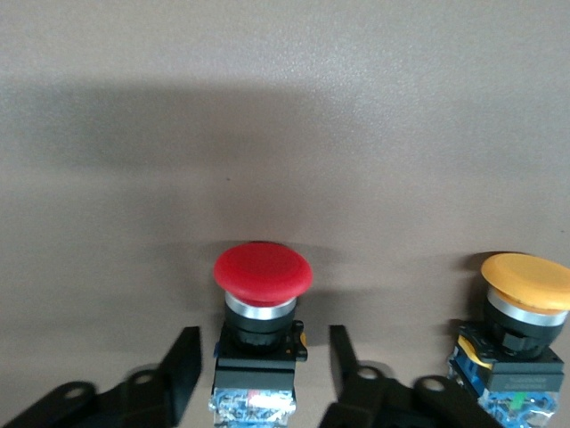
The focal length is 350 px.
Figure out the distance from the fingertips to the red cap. Roughly 5.1 cm.
